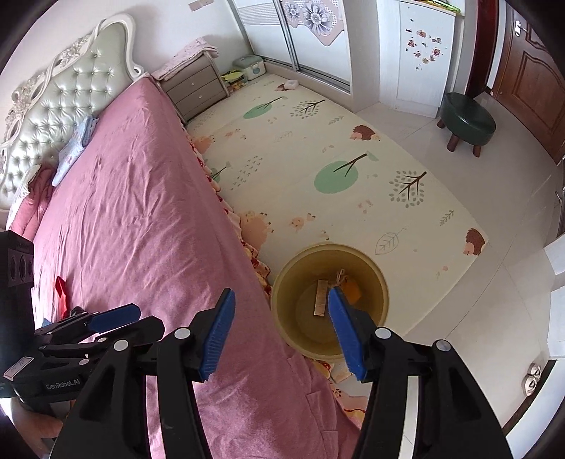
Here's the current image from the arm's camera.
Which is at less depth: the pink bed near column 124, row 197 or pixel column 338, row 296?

pixel column 338, row 296

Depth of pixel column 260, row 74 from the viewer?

~1.507 m

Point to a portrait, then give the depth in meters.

not in frame

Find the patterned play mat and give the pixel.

column 318, row 148

